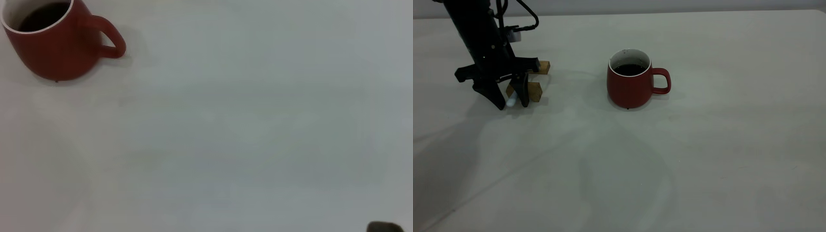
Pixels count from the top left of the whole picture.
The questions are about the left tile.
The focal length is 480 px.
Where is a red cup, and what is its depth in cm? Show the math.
Location: (55, 48)
Edges: (26, 65), (86, 5)
Span in the image = √((86 - 26)² + (65 - 5)²) = 85 px
True span ≈ 9.5 cm
Depth = focal length × true span / span in the image = 480 × 9.5 / 85 = 53.6 cm
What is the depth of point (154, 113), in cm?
54.4
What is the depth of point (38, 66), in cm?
53.4
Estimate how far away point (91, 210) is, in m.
0.491
